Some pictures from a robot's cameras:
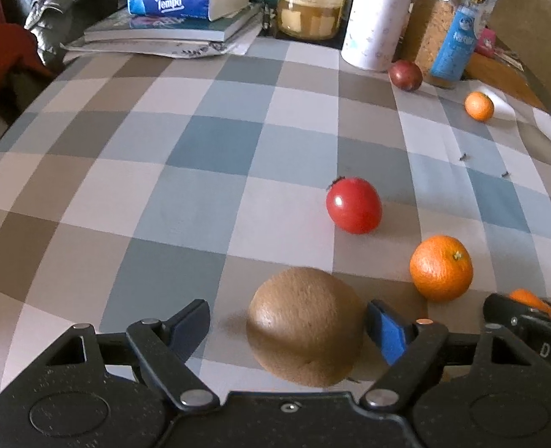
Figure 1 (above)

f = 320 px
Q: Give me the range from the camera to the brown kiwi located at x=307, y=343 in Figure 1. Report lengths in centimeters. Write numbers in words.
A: twelve centimetres
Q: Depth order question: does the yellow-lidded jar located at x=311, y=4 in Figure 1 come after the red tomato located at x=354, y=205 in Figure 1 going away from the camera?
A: yes
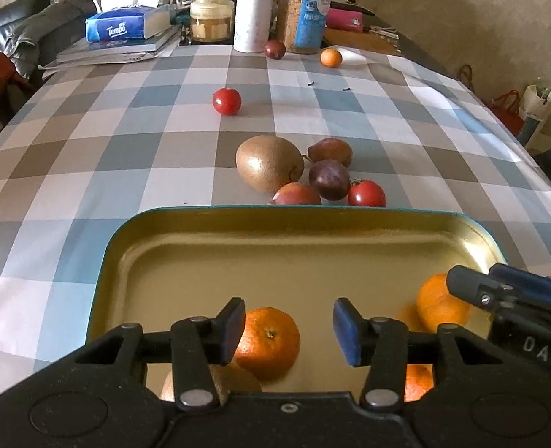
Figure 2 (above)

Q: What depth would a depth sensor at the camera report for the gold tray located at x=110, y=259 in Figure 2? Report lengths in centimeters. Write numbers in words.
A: nineteen centimetres
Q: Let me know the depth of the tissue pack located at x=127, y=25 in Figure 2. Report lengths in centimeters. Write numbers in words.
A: forty-nine centimetres
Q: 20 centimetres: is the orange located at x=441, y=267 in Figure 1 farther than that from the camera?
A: no
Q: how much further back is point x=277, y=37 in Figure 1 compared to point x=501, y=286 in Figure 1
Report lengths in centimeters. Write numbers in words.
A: nineteen centimetres
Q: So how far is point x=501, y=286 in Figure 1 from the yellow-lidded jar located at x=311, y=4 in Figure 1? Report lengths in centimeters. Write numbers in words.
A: thirty-eight centimetres
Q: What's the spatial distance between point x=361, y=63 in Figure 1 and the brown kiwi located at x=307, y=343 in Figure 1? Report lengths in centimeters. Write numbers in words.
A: thirty-four centimetres
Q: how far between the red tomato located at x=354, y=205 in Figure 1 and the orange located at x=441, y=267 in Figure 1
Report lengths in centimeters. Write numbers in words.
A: six centimetres
